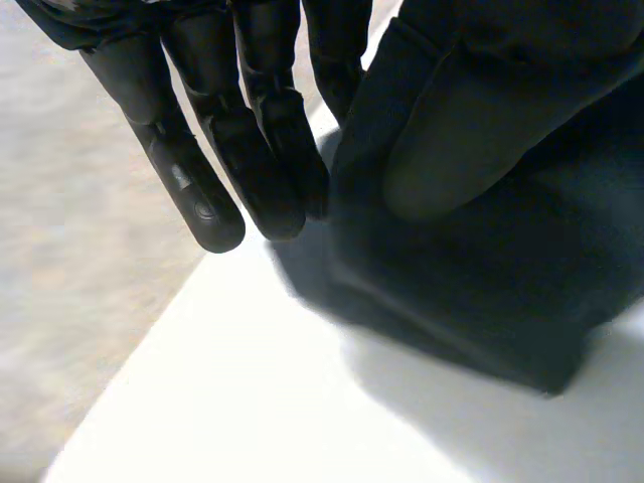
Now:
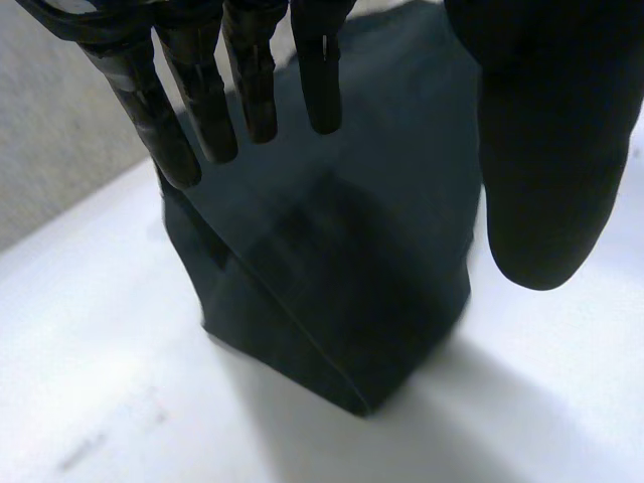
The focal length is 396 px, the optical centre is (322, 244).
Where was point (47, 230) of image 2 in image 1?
[137, 365]
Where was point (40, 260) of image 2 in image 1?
[135, 420]
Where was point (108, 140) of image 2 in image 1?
[170, 238]
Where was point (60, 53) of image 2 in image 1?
[94, 161]
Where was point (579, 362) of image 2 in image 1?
out of view
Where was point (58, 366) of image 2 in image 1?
out of view
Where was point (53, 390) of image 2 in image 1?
out of view
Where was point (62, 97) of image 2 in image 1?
[109, 208]
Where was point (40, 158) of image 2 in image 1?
[107, 284]
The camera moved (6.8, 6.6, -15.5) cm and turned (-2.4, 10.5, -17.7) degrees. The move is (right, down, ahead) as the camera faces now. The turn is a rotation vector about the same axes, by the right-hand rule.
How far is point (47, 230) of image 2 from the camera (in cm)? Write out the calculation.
Same point in image 1: (137, 365)
Lens distortion: small
Corrected for the turn = (137, 365) rotated by (2.4, -10.5, 17.7) degrees = (12, 280)
Shift in y = 280 - 230 = 50 px
Pixels from centre = 280 - 244 = 36 px
Depth = (focal length · move down - pixels from centre · move ahead) / shift = (396 · 6.6 - 36 · (-15.5)) / 50 = (2613.6 - (-558)) / 50 = 3171.6 / 50 = 63.4 cm
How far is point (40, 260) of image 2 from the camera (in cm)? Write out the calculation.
Same point in image 1: (135, 420)
Lens distortion: small
Corrected for the turn = (135, 420) rotated by (2.4, -10.5, 17.7) degrees = (-8, 338)
Shift in y = 338 - 260 = 78 px
Pixels from centre = 338 - 244 = 94 px
Depth = (focal length · move down - pixels from centre · move ahead) / shift = (396 · 6.6 - 94 · (-15.5)) / 78 = (2613.6 - (-1457)) / 78 = 4070.6 / 78 = 52.2 cm
